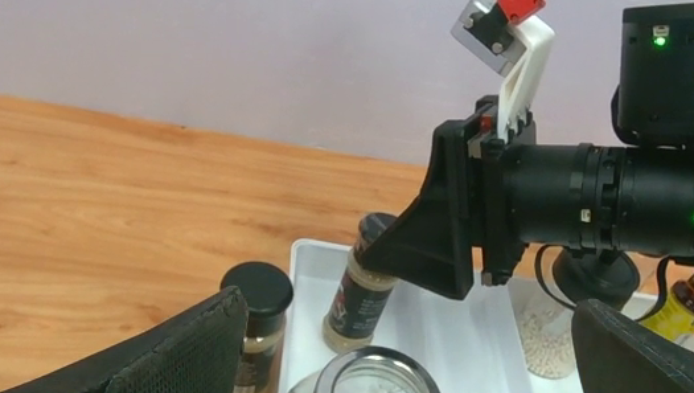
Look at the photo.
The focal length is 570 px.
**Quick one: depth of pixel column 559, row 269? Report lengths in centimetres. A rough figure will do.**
41

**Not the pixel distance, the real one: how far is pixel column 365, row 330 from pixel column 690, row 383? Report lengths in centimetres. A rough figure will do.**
34

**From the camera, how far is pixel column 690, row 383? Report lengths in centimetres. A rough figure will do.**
8

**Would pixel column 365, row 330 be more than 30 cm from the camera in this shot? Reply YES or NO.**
YES.

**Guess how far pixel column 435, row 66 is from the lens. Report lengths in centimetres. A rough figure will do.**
58

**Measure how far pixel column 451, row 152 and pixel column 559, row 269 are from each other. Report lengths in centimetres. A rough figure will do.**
18

